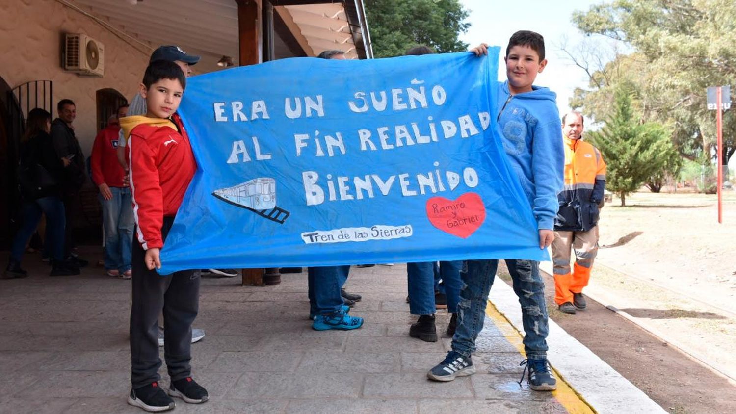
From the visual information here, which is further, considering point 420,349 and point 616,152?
point 616,152

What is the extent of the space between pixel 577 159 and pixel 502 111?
323 cm

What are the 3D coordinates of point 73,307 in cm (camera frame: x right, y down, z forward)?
(-247, 84, 551)

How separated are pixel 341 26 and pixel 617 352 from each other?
19.5 feet

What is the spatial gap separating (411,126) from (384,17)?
2861 centimetres

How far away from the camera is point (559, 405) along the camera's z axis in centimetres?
323

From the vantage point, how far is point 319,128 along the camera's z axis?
3727 mm

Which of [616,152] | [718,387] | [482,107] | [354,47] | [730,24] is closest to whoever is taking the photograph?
[482,107]

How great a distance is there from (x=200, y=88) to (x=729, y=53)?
28.3 meters

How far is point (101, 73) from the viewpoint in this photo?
9938mm

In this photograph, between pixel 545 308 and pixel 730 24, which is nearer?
pixel 545 308

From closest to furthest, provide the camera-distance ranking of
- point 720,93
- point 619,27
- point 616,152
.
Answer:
point 720,93, point 616,152, point 619,27

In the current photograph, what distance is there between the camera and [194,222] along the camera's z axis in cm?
335

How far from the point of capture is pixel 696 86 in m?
28.6

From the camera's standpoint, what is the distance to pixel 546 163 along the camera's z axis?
3.40 m

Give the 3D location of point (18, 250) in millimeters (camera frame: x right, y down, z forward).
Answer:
(-3696, 459, 6926)

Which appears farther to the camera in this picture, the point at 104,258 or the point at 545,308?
the point at 104,258

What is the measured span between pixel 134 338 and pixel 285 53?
8.96m

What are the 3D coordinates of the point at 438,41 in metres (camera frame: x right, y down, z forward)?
(3.65, -8.52, 33.72)

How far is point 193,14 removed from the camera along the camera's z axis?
8.84 metres

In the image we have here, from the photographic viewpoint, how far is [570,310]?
21.4 feet

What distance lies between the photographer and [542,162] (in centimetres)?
341

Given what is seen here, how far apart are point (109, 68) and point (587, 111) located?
45.5 metres
